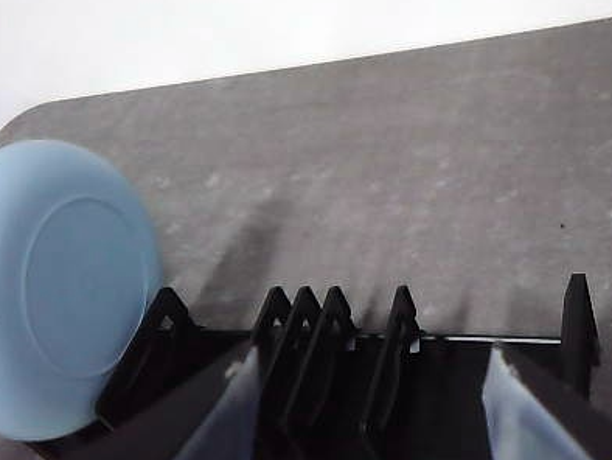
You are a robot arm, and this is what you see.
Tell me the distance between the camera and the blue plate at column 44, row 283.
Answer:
The distance between the lens and the blue plate at column 44, row 283 is 16.8 inches.
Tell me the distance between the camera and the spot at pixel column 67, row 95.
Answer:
The distance between the lens and the spot at pixel column 67, row 95 is 40.9 inches.
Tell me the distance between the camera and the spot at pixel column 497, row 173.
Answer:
The distance between the lens and the spot at pixel column 497, row 173 is 23.4 inches.
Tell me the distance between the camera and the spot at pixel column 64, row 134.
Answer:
The distance between the lens and the spot at pixel column 64, row 134 is 37.8 inches.
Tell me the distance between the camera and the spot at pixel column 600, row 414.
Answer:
The distance between the lens and the spot at pixel column 600, row 414 is 3.8 inches.
